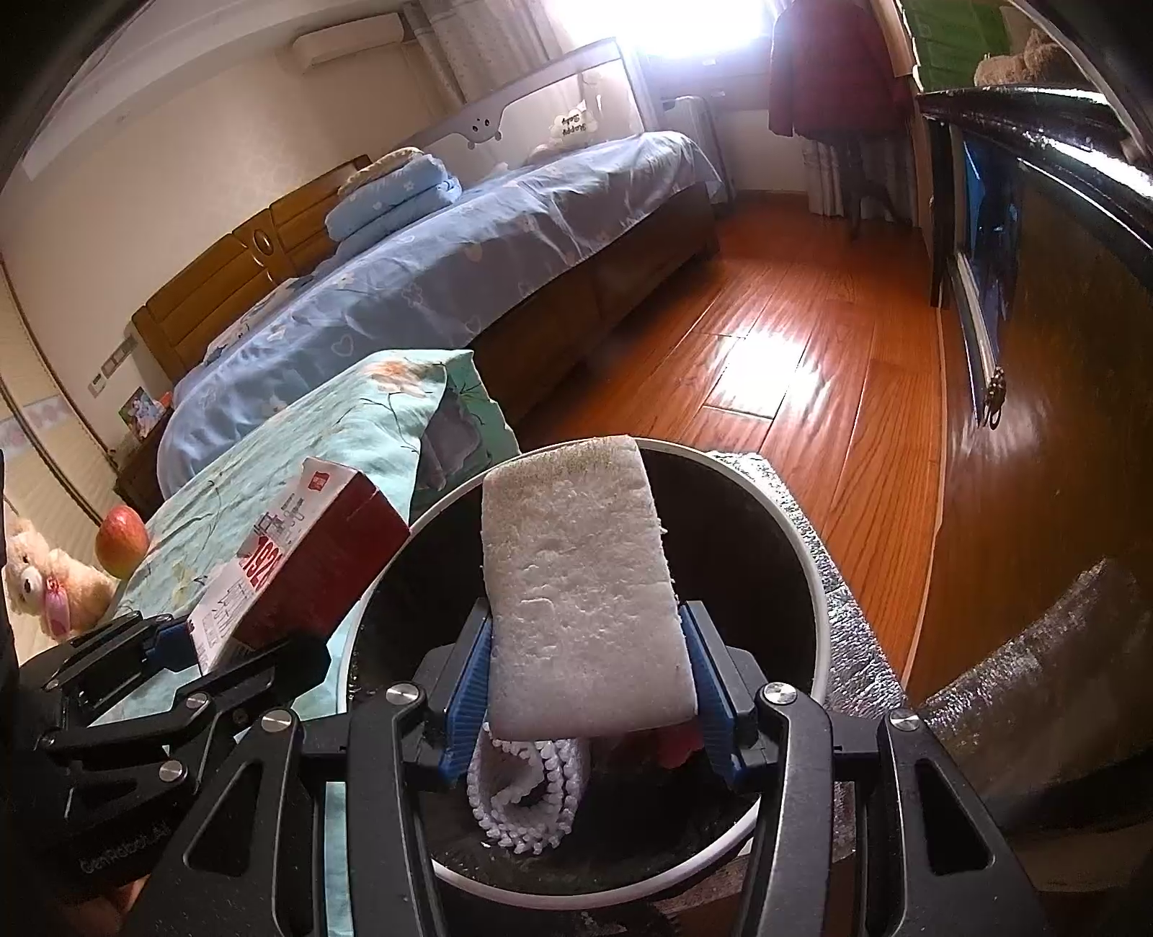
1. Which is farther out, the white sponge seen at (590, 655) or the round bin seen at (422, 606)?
That would be the round bin.
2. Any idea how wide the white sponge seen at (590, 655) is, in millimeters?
About 44 mm.
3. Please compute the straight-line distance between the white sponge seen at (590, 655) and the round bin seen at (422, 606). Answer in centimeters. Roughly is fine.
I'd say 15 cm.
